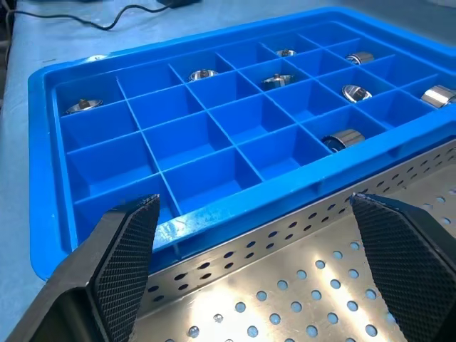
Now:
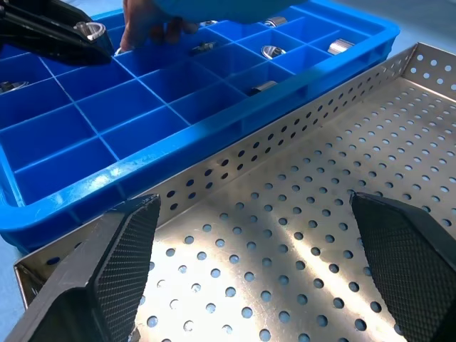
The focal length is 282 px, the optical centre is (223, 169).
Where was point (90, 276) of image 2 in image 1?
on the gripper
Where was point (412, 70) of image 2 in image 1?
out of view
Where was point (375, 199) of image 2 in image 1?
on the gripper
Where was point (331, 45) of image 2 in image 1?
[427, 91]
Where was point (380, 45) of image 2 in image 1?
out of view
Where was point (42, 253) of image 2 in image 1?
hidden
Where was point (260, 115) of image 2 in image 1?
[341, 176]
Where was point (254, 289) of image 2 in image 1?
out of view
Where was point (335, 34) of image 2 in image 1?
[432, 79]
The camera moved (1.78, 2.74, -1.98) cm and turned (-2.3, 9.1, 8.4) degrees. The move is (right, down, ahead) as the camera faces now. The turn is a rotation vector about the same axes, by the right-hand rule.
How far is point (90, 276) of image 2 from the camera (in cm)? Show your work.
Match in image 1: it moves with the camera, so can't triangulate
Depth ≈ 5.7 cm
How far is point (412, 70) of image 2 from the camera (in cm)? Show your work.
Match in image 1: out of view, so can't triangulate
Depth ≈ 31.4 cm
